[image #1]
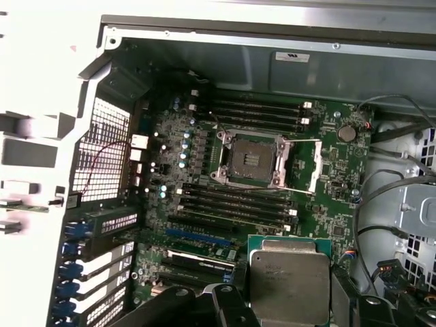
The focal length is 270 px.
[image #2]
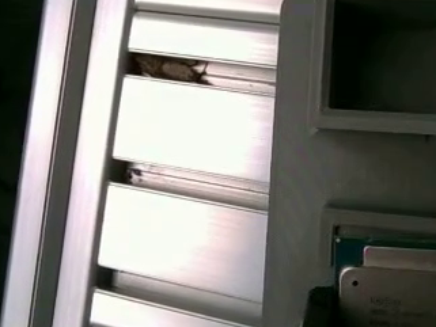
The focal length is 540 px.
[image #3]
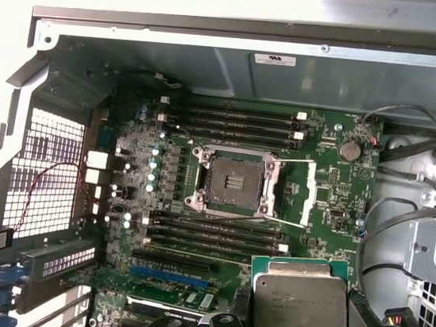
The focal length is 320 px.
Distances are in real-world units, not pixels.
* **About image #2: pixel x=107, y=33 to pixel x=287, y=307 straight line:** 109 mm
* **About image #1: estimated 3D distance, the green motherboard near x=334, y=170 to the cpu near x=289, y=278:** 225 mm
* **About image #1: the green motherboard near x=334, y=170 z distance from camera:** 334 mm
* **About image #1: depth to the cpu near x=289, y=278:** 144 mm
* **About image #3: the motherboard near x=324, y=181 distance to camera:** 319 mm
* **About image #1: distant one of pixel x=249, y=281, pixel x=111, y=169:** pixel x=111, y=169
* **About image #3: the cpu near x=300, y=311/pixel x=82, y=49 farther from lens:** pixel x=82, y=49
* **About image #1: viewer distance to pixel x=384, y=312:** 99 mm
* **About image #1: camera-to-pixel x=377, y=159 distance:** 339 mm
